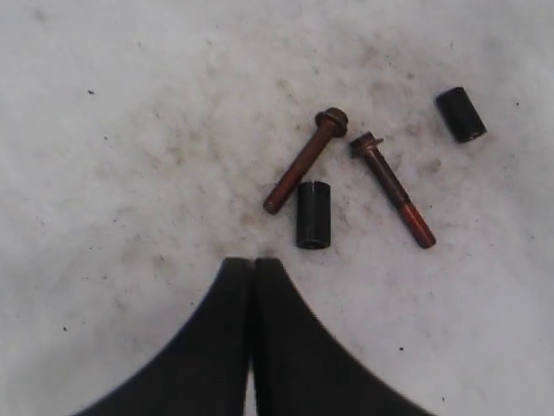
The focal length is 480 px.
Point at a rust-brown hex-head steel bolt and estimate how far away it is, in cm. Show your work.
Location: (363, 147)
Edge pixels: (361, 136), (420, 246)
Size in the image = √((420 - 361)² + (246 - 136)²) = 125 px
Actual size ≈ 7.1 cm
Distance = focal length × actual size / size in the image = 480 × 7.1 / 125 = 27.3 cm
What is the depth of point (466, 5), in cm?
36.6
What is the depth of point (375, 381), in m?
0.07
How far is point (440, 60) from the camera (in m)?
0.34
